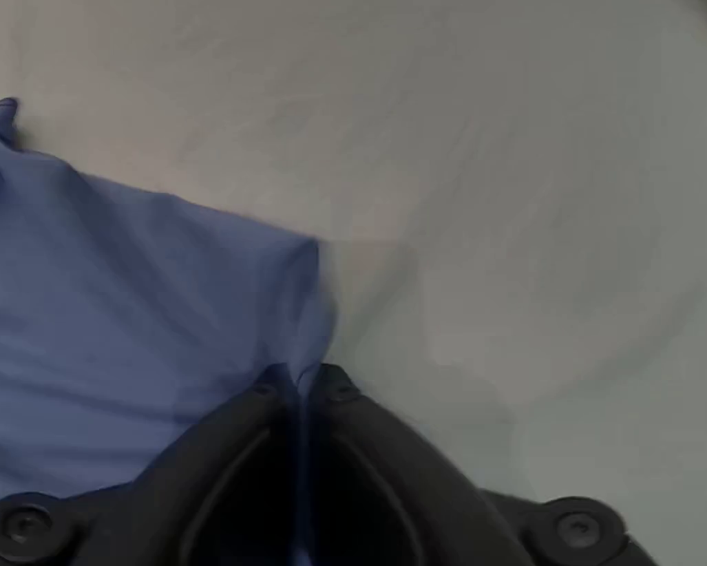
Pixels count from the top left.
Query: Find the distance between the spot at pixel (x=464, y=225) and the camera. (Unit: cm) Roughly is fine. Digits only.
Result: 15
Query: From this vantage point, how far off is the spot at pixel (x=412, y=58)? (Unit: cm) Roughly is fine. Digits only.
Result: 18
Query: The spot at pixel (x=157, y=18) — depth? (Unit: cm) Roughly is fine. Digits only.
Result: 15
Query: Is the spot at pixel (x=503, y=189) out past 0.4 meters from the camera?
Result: No.
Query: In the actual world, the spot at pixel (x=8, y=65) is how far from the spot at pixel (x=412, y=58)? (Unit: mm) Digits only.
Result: 221
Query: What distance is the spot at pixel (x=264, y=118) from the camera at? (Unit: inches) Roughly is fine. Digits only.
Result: 6
